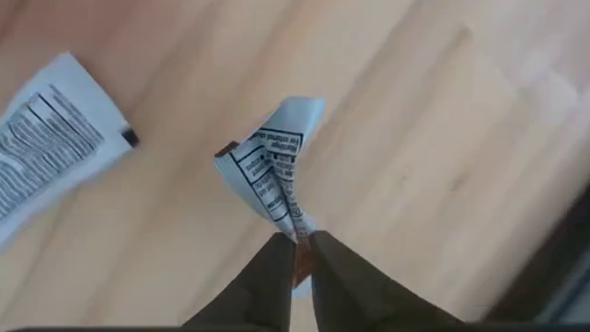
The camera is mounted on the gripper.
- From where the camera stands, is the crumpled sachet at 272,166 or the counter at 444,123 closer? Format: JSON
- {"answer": "crumpled sachet"}
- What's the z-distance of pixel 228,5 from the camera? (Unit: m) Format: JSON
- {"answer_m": 0.117}
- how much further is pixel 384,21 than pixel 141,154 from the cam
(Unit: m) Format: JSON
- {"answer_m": 0.020}
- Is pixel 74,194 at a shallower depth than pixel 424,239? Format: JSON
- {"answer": true}
